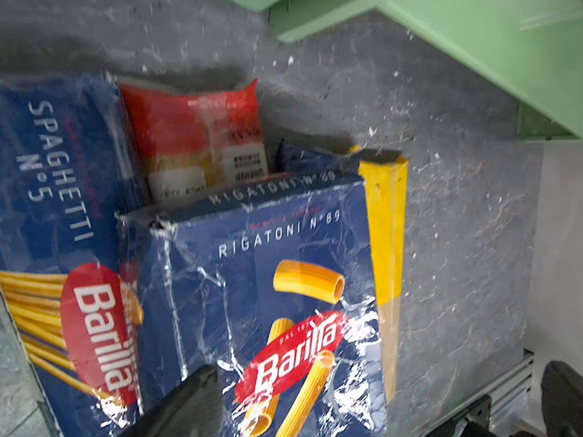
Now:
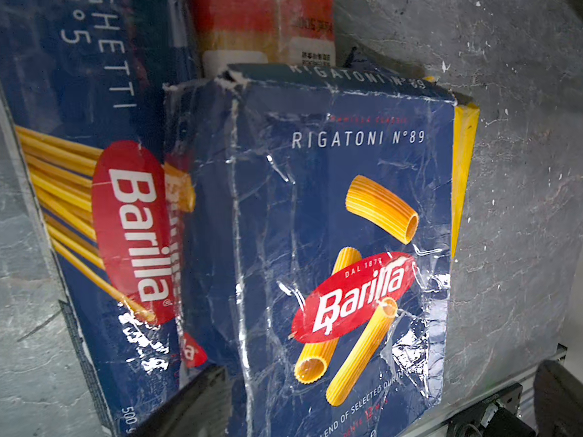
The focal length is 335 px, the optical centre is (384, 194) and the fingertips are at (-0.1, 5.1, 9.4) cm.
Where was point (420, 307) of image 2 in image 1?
[356, 353]
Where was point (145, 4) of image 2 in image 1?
[95, 155]
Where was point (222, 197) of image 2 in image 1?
[163, 310]
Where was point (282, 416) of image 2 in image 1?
out of view
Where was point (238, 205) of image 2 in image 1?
[177, 313]
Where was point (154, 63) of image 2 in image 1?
[106, 197]
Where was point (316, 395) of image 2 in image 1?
out of view
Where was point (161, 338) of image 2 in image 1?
[128, 417]
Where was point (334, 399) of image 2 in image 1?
out of view
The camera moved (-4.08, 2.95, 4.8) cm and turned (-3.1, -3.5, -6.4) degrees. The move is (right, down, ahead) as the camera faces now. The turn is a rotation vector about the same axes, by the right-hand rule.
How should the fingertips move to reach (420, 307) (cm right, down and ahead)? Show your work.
Same point in image 1: (356, 353)
Lens distortion: small
With the camera's turn undone = (356, 353) rotated by (3.1, 3.5, 6.4) degrees = (361, 328)
Parallax in x = 361 − 420 = -59 px
Pixels from centre = 361 − 384 = -23 px
Depth = (focal length × move right − pixels from centre × move ahead) ÷ parallax = (335 × (-4.08) − (-23) × 4.8) ÷ (-59) = (-1366.8 − (-110.4)) ÷ (-59) = -1256.4 ÷ (-59) = 21.3 cm
Right of the camera ≈ 2.3 cm
Down from the camera ≈ 6.8 cm
From the fingertips = (right, down, depth) − fingertips = (2.3, 6.8, 21.3) − (-0.1, 5.1, 9.4) = (2.4, 1.7, 11.9) cm
Between the fingers? no
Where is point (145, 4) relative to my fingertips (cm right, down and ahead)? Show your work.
Same point in image 1: (95, 155)
Lens distortion: small, but non-square pixels can throw off triangulation
Depth by eye ≈ 14.5 cm
Right of the camera ≈ -10.4 cm
Down from the camera ≈ -7.7 cm
From the fingertips = (right, down, depth) − fingertips = (-10.4, -7.7, 14.5) − (-0.1, 5.1, 9.4) = (-10.3, -12.8, 5.1) cm
Between the fingers? no
